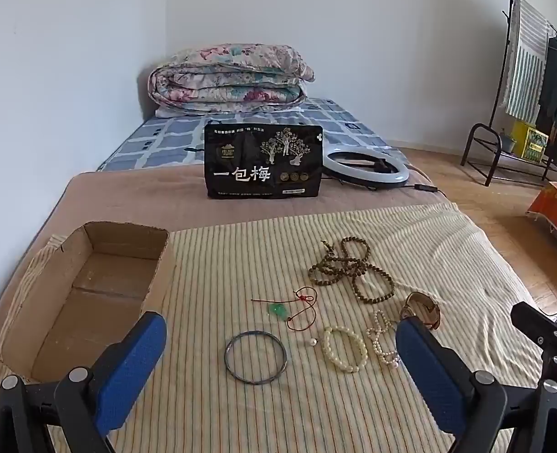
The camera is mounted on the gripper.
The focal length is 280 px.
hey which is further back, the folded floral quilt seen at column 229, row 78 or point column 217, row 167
The folded floral quilt seen at column 229, row 78
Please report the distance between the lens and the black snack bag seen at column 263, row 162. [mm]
546 millimeters
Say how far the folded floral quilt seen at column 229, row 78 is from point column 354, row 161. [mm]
722 millimeters
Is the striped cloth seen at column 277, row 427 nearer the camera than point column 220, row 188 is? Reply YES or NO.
YES
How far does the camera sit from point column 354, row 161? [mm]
759 millimeters
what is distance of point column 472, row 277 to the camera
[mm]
411 millimeters
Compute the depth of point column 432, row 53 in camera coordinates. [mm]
1480 millimeters
